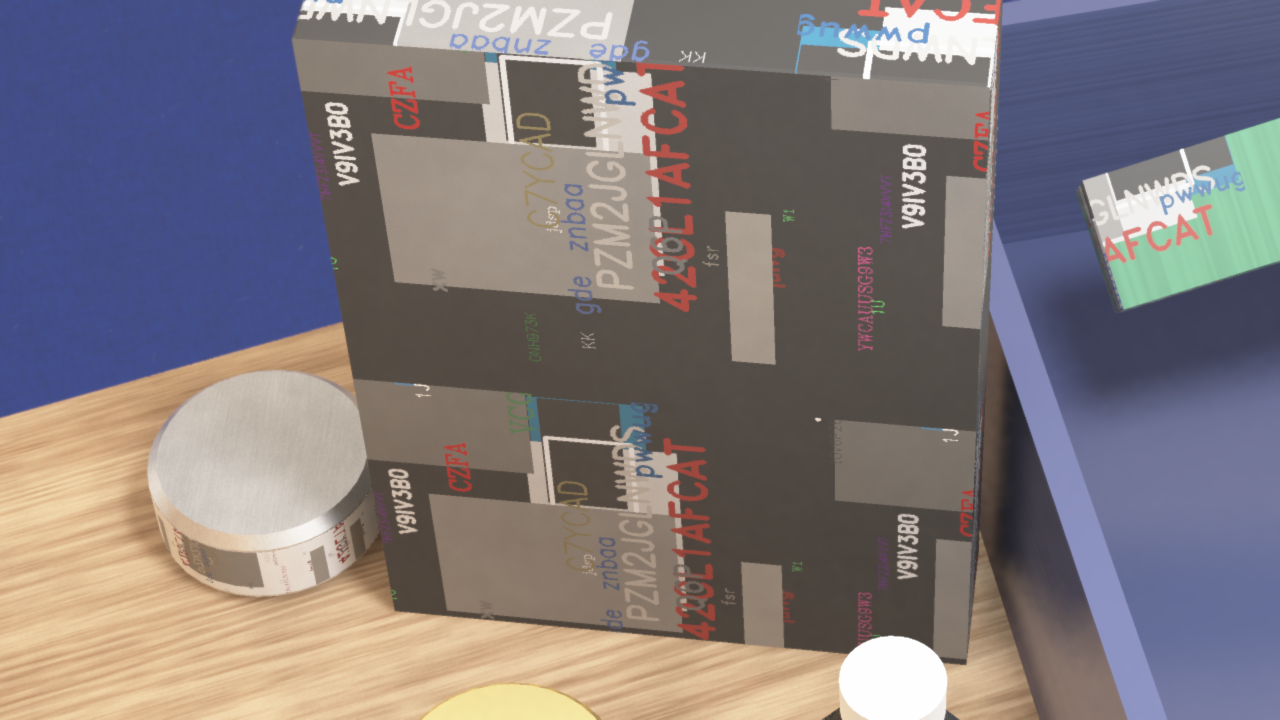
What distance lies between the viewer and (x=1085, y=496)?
1.04m

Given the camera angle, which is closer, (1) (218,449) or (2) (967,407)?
(2) (967,407)

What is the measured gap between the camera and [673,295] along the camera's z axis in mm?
1022

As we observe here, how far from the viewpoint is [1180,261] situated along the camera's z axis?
1.10 metres

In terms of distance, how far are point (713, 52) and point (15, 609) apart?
38.7 centimetres

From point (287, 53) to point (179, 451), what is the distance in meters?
1.59

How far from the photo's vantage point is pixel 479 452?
1.10 metres

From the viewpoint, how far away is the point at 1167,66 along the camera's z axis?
121.7cm

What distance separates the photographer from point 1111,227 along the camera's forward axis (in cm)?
110.7

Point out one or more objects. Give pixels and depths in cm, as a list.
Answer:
- can (264, 483): 117.2 cm

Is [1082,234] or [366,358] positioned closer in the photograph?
[366,358]

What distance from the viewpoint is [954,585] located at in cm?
111.2

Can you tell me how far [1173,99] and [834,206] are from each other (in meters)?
0.29

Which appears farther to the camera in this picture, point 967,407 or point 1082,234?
point 1082,234

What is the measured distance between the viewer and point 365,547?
1187mm

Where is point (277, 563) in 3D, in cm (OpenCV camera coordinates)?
(-12.9, 7.3, 116.4)

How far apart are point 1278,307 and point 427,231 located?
38.5 cm

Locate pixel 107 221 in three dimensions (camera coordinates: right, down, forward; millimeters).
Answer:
(-428, -111, 2627)
